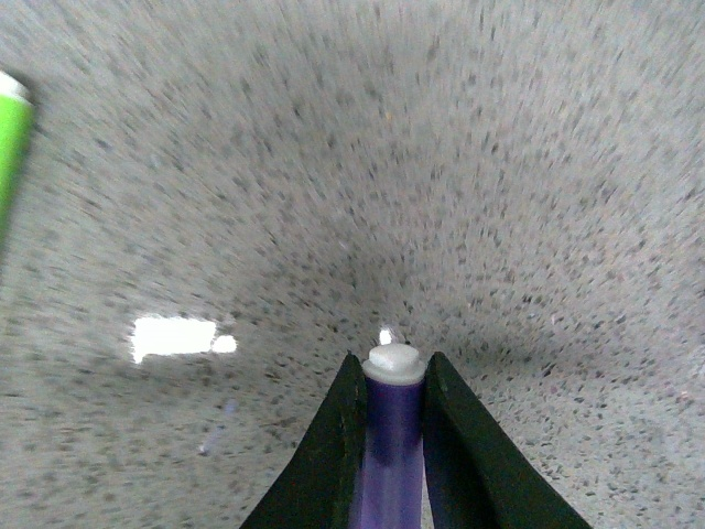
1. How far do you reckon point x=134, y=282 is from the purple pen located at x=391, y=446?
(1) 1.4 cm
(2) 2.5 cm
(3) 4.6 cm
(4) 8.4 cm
4
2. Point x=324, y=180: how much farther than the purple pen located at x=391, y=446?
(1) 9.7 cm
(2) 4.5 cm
2
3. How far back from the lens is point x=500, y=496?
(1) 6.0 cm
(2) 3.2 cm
1
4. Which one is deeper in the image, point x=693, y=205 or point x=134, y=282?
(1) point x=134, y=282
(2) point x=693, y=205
2
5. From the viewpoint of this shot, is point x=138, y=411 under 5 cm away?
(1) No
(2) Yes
1
